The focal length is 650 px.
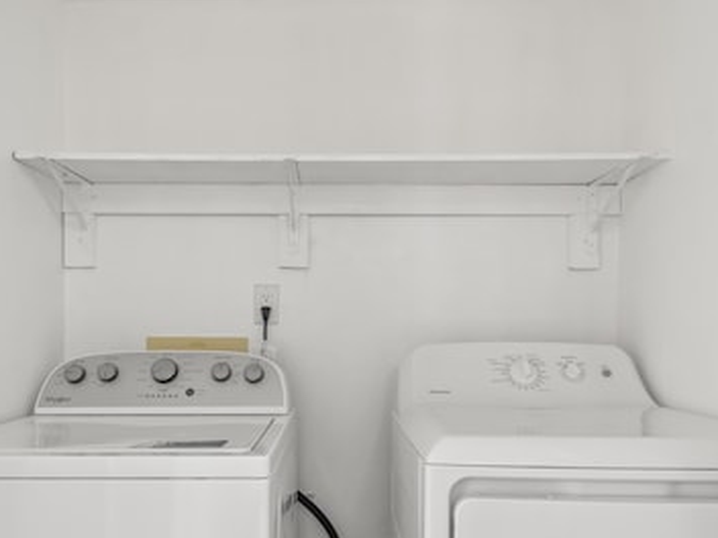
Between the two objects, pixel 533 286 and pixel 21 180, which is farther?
pixel 533 286

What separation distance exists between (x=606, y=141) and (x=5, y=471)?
6.22ft

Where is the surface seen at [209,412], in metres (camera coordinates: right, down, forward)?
(-0.41, 0.39, 1.72)

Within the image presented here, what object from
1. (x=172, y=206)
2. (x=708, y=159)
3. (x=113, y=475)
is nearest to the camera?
(x=113, y=475)

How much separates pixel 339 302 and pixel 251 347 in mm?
314

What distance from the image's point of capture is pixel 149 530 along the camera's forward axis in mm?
1109

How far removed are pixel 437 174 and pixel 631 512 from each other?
1100mm

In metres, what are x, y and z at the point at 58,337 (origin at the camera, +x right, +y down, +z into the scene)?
(-0.94, 0.22, 1.99)

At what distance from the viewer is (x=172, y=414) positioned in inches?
67.2

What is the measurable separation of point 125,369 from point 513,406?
42.4 inches

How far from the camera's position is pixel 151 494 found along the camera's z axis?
112 cm

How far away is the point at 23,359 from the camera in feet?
5.73

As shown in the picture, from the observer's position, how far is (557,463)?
117 centimetres

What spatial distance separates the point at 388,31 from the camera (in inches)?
84.4

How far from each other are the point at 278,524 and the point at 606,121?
1.60 metres

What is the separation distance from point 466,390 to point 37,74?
1.53 m

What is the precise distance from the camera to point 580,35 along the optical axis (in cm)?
215

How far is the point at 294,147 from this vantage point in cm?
210

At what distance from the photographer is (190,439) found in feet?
4.30

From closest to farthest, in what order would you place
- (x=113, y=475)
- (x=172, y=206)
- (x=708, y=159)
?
(x=113, y=475), (x=708, y=159), (x=172, y=206)

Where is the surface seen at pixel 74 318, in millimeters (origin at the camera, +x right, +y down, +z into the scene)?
(-910, 163, 2039)
